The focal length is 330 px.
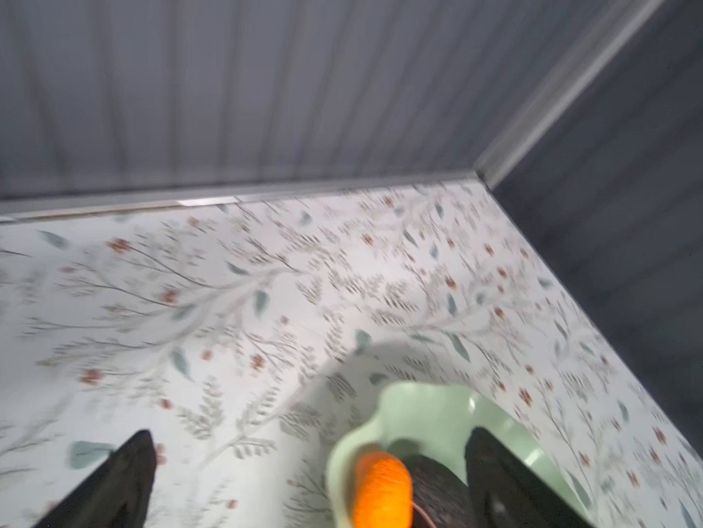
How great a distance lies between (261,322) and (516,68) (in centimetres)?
51.1

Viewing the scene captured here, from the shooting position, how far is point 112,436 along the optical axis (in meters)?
0.241

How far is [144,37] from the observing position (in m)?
0.268

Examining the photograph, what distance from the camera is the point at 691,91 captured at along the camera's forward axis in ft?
1.601

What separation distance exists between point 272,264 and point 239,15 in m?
0.233

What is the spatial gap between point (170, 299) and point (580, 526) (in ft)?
1.082

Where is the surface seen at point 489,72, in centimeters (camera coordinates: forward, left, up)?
(51.2, -19.8, 26.1)

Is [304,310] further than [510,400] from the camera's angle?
No

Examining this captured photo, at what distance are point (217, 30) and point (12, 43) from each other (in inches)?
6.32

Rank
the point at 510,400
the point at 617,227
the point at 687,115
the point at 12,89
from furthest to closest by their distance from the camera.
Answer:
1. the point at 617,227
2. the point at 687,115
3. the point at 510,400
4. the point at 12,89

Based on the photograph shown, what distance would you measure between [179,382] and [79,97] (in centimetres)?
26.1

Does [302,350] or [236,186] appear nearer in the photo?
[302,350]

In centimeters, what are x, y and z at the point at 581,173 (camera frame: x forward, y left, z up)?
(60.5, -37.5, 14.1)

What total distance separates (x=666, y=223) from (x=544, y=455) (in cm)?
40.3

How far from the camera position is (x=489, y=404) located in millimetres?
324

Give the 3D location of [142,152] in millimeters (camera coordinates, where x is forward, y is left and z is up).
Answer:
(348, 237, 117)

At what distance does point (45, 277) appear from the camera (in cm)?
27.5

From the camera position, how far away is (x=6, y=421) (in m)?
0.217

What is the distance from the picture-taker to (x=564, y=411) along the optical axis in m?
0.440

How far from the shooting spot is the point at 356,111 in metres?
0.452

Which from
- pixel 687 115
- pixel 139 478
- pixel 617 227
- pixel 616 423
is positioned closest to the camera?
pixel 139 478

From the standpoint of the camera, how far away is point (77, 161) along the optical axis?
32.1 cm

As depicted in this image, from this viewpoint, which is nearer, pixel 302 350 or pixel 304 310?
pixel 302 350
